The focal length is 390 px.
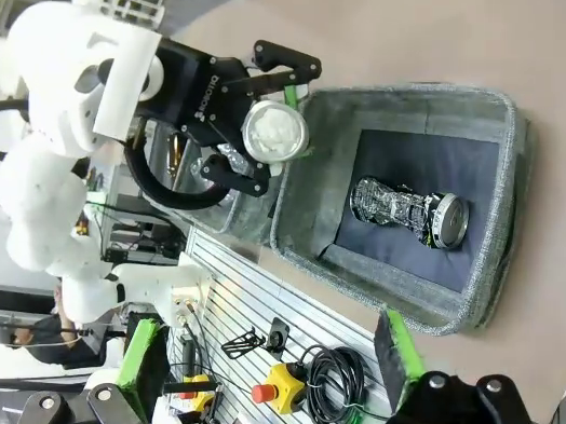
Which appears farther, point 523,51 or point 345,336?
point 345,336

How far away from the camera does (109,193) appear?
90.88 inches

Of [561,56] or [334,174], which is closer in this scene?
[561,56]

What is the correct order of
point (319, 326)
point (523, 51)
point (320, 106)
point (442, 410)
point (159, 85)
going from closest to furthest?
1. point (442, 410)
2. point (159, 85)
3. point (523, 51)
4. point (320, 106)
5. point (319, 326)

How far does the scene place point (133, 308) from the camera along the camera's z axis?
3.590 ft

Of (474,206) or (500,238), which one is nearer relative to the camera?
(500,238)

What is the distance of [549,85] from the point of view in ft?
1.058

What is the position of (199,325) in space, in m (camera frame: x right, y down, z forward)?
(-0.241, 0.330, 1.090)

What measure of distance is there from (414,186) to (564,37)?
250mm

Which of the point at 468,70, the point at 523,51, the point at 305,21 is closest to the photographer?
the point at 523,51

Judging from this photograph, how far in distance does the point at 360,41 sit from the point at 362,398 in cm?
57.0

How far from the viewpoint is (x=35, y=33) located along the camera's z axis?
0.312 meters

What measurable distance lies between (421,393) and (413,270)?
35.3 centimetres

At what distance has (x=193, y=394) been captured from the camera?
0.945 metres

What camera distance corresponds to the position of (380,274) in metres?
0.460

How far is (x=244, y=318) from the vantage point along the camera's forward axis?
36.68 inches

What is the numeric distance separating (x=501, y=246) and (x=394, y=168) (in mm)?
180

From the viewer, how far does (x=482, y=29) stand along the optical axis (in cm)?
38.9

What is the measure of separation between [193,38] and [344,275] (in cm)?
96.2

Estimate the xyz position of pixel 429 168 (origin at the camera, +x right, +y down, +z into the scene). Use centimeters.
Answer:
(16.8, -5.0, 42.7)

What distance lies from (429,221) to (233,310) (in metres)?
0.705

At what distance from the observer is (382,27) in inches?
20.37

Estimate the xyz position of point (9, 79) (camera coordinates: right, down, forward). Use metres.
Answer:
(-3.663, -1.832, 4.170)
